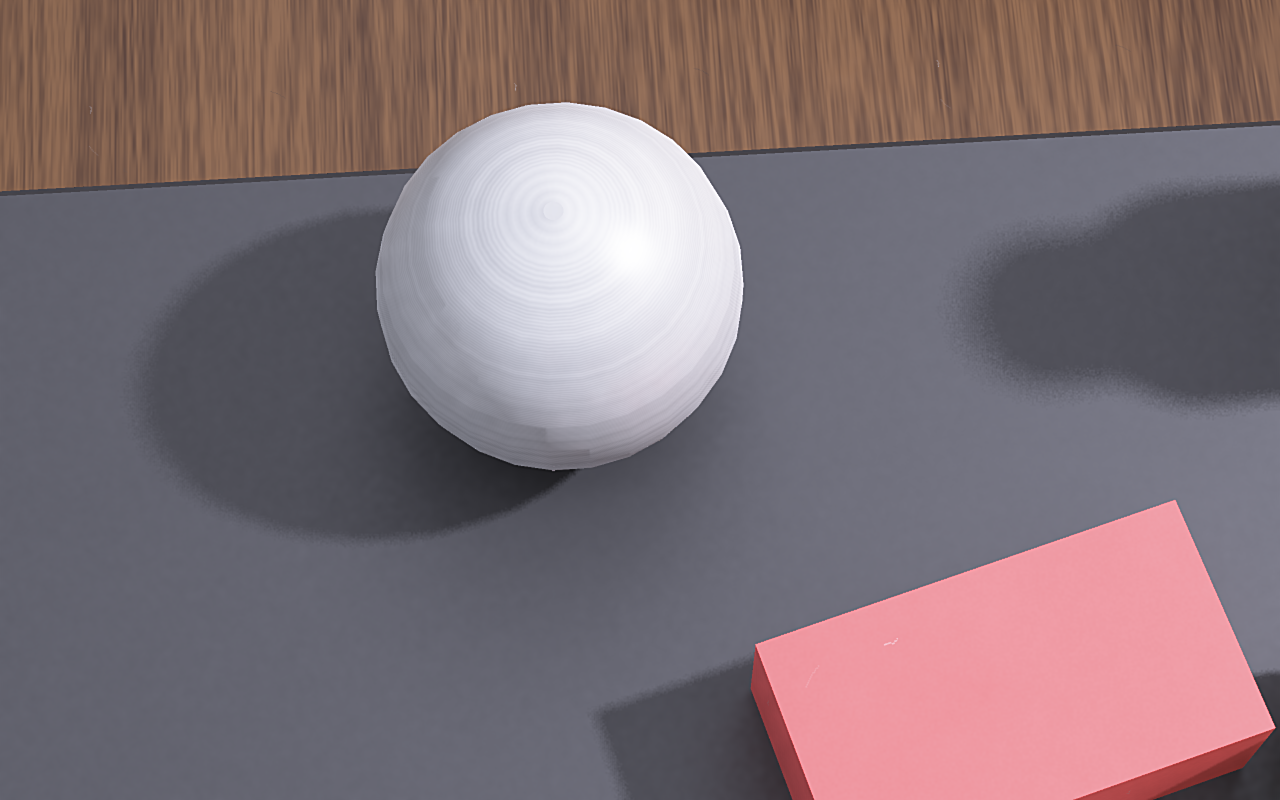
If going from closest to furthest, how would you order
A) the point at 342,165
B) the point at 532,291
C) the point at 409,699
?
the point at 532,291, the point at 409,699, the point at 342,165

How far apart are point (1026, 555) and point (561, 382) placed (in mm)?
88

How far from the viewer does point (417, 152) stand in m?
1.50

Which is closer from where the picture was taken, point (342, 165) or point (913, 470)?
point (913, 470)

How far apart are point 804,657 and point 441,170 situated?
106 millimetres

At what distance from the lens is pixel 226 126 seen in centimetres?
151.0

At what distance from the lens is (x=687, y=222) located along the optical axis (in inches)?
19.81

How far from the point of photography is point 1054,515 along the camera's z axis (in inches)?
21.43

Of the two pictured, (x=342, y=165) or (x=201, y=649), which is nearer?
(x=201, y=649)

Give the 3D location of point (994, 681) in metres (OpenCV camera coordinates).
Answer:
(0.062, 0.049, 0.502)

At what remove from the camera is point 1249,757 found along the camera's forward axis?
1.703 ft

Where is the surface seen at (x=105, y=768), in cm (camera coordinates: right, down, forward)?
(-9.8, 6.7, 52.9)

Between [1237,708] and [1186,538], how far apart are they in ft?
0.10

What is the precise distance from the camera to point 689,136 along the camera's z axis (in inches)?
59.29

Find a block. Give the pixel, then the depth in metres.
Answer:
(1022, 680), 0.502 metres

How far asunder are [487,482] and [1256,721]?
0.15 meters

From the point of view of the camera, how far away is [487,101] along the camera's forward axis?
1514 mm

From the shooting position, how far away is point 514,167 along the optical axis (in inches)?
19.65
